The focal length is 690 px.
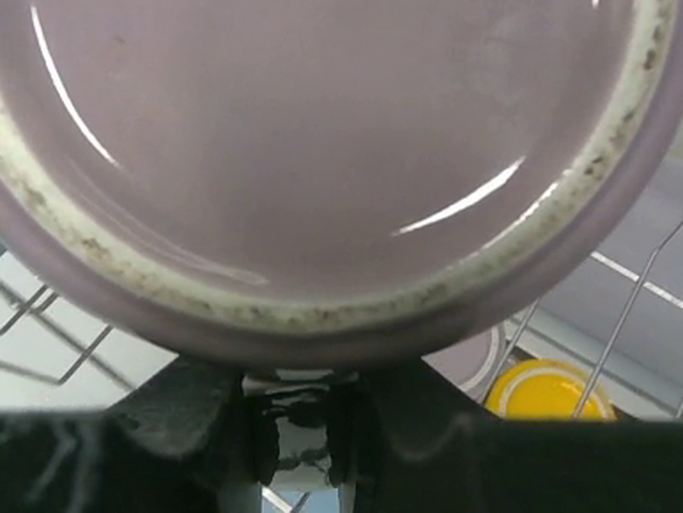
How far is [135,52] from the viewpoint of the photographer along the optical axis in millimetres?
68

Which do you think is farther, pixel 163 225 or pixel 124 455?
pixel 163 225

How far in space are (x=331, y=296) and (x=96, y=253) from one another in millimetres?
23

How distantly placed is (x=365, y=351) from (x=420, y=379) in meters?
0.02

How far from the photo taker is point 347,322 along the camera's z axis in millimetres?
71

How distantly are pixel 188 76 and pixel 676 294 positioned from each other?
518mm

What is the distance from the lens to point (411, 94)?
0.07 metres

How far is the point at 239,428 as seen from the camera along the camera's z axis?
0.07 meters

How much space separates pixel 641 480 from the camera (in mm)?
34

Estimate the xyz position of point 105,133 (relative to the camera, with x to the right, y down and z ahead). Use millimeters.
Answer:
(-24, -13, 68)

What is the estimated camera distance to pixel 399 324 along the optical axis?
71 mm

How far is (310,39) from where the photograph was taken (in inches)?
2.65

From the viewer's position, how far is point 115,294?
0.07 m

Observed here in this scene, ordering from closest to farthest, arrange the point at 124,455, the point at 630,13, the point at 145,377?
1. the point at 124,455
2. the point at 630,13
3. the point at 145,377

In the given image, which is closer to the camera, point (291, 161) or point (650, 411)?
point (291, 161)

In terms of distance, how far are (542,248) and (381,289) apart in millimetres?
16

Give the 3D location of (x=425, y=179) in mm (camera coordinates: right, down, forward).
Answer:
(8, -8, 70)

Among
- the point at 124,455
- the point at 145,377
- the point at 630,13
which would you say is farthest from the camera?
the point at 145,377

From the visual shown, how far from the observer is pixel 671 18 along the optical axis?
2.57 inches

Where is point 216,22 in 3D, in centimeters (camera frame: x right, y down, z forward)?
(-1.3, -2.4, 6.7)

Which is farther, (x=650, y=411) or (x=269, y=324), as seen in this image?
(x=650, y=411)
